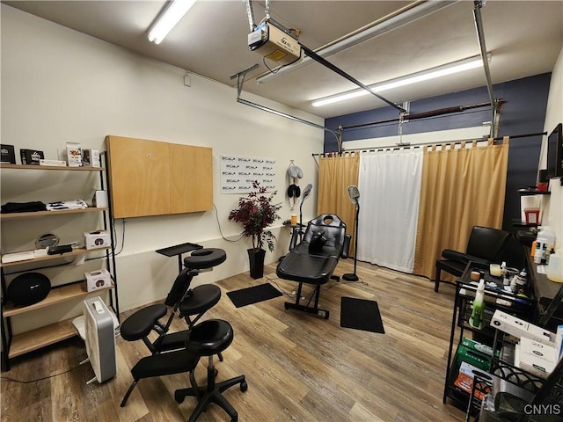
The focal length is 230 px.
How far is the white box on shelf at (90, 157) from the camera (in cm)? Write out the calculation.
Edges: (91, 148), (91, 167)
Physical size: about 17.4 cm
Size in pixels = 167 - 148 = 19 px
Distance from the camera = focal length * physical size / size in pixels = 230 * 17.4 / 19 = 210.6 cm
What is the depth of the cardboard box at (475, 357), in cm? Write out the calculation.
Edges: (455, 355), (490, 360)
Physical size: about 24.8 cm
Size in pixels = sqrt((490 - 455)^2 + (360 - 355)^2) = 35 px
Distance from the camera = focal length * physical size / size in pixels = 230 * 24.8 / 35 = 163.0 cm
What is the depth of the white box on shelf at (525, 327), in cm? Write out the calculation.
Edges: (491, 317), (554, 343)
Physical size: about 34.1 cm
Size in pixels = sqrt((554 - 491)^2 + (343 - 317)^2) = 68 px
Distance from the camera = focal length * physical size / size in pixels = 230 * 34.1 / 68 = 115.3 cm
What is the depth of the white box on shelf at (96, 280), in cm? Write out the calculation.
Edges: (85, 283), (111, 277)
Physical size: about 25.6 cm
Size in pixels = sqrt((111 - 85)^2 + (283 - 277)^2) = 27 px
Distance from the camera = focal length * physical size / size in pixels = 230 * 25.6 / 27 = 218.1 cm
